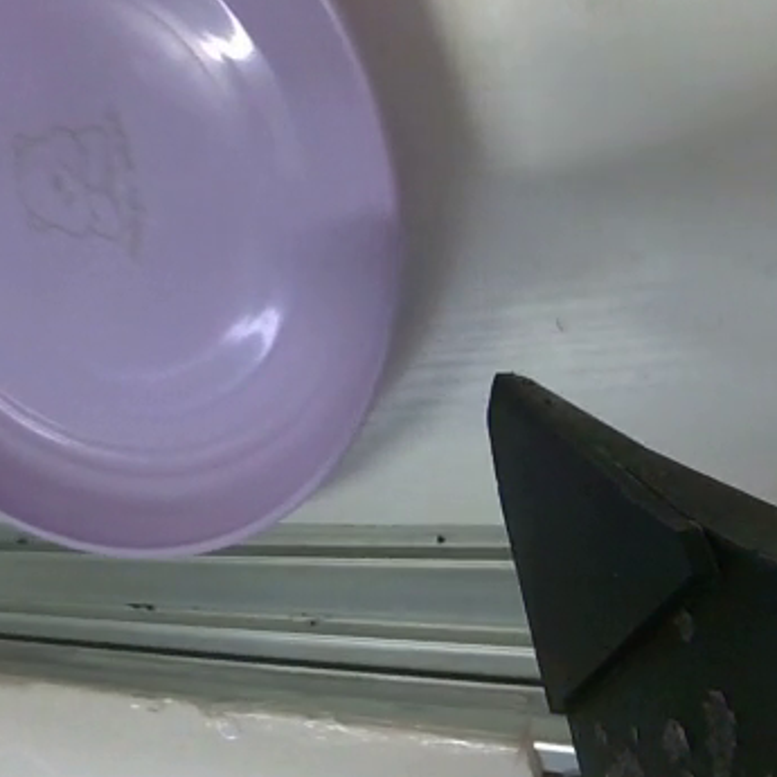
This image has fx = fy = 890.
Q1. To approach the lilac plate located at (64, 152), should a gripper at the image's centre head left or right in the picture? Return JSON.
A1. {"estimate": "left"}

Q2. To move the lilac plate located at (64, 152) farther from the middle of the picture, which way would it have to go, right or left? Return JSON.
A2. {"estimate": "left"}

